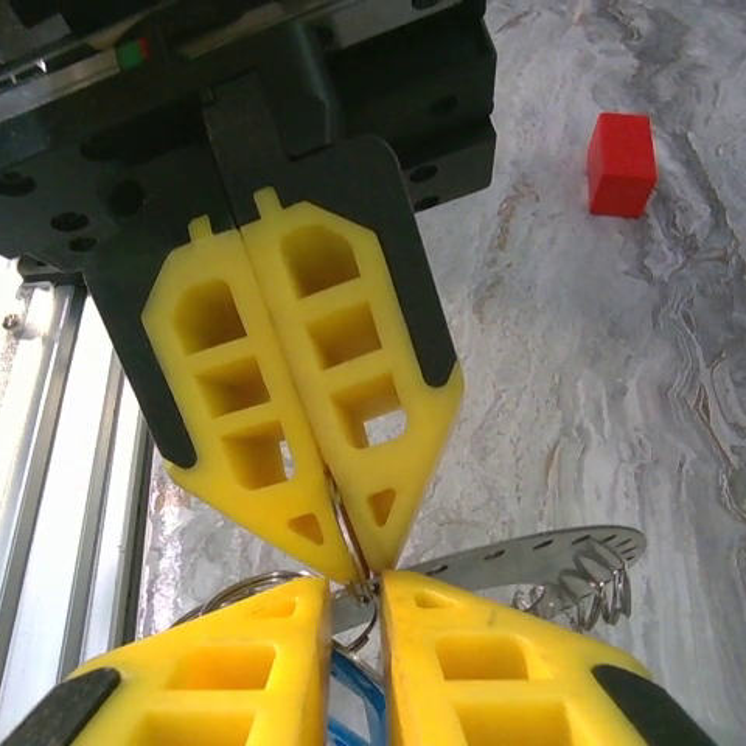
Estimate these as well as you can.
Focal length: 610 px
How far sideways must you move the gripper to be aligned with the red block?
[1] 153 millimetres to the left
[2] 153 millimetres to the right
2
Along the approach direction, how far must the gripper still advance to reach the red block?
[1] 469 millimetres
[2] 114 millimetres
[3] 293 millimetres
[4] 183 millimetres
3
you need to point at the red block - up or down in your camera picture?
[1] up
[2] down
1
